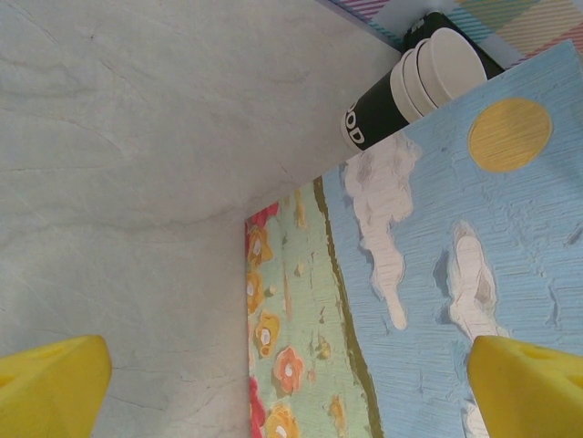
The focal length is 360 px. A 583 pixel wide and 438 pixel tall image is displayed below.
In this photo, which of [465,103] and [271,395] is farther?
[271,395]

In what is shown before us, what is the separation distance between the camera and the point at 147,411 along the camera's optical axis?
266mm

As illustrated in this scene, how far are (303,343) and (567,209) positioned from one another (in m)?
0.18

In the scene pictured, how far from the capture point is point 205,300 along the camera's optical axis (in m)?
0.31

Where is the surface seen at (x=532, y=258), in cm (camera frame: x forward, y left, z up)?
(12.9, -9.0, -1.4)

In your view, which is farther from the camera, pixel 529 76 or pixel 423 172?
pixel 423 172

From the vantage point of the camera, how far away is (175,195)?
1.034 ft

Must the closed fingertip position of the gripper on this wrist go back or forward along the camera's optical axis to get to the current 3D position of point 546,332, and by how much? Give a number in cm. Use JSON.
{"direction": "forward", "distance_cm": 3.2}

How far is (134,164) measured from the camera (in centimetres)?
30.3

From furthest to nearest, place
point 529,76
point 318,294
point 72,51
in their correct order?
point 72,51
point 318,294
point 529,76

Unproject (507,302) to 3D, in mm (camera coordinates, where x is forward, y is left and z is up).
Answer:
(135, -85, -31)

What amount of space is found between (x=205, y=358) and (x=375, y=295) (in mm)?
173

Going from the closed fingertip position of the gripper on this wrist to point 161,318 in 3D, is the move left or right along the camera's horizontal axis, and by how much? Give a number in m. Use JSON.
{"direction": "left", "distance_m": 0.101}

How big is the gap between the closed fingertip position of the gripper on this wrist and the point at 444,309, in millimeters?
93

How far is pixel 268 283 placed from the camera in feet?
0.99

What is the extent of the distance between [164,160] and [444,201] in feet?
0.80

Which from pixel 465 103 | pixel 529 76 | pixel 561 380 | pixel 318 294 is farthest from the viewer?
pixel 318 294

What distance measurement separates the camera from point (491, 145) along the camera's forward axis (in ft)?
0.48

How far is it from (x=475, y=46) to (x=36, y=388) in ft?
2.15

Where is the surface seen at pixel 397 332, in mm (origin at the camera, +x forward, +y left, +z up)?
(179, -56, -56)

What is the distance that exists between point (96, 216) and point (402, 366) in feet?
0.80

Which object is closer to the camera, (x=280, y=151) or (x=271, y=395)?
(x=271, y=395)

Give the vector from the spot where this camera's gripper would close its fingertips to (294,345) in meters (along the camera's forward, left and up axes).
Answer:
(0.171, -0.005, -0.057)

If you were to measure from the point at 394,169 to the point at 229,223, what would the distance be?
0.19 meters

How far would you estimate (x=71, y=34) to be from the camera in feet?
0.98

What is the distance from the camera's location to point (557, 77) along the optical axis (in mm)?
130

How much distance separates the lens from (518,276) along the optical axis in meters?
0.13
